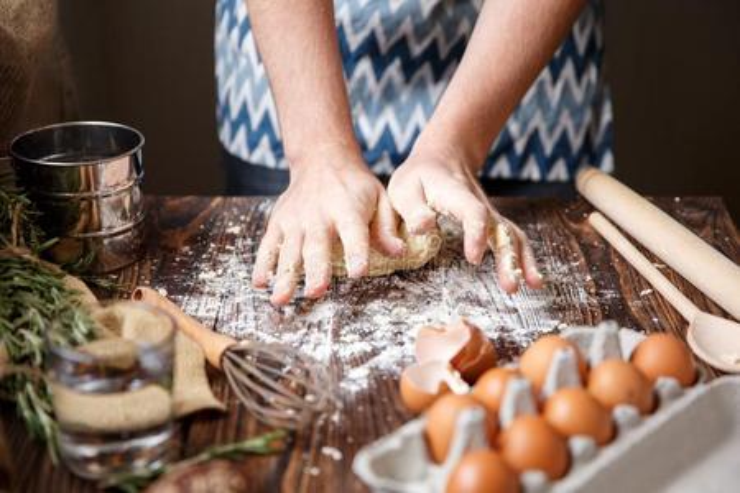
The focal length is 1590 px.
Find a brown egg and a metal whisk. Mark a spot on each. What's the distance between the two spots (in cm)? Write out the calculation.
Brown egg: pixel (448, 423), depth ≈ 103.2 cm
Metal whisk: pixel (259, 370), depth ≈ 119.7 cm
Gap in the image plane ≈ 13.6 cm
Depth gap = 119.7 - 103.2 = 16.5 cm
Distance = √(gap in the image plane² + depth gap²) = √(13.6² + 16.5²) = 21.4 cm
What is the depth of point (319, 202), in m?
1.379
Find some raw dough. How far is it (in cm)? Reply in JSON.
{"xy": [390, 263], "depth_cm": 137.5}
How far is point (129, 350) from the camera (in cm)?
103.7
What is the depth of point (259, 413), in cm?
114.5
